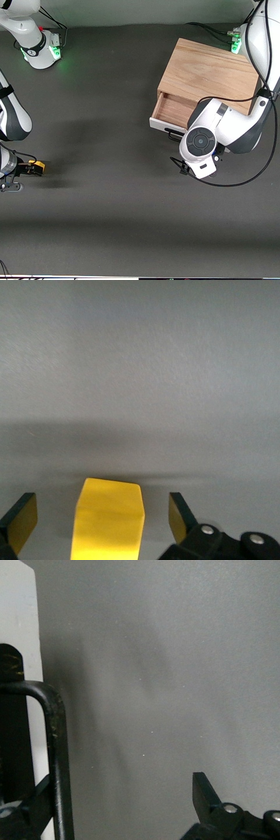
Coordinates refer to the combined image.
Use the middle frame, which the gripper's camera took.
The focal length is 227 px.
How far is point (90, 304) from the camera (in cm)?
18.6
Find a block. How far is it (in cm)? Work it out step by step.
Position in the image: (109, 522)
Endpoints: (75, 518), (143, 525)
Size in pixels = √((143 − 75)² + (525 − 518)²) = 68 px
Real size ≈ 4.9 cm
Depth = focal length × real size / size in pixels = 227 × 4.9 / 68 = 16.4 cm
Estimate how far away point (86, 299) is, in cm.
18.5
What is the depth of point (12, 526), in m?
0.117
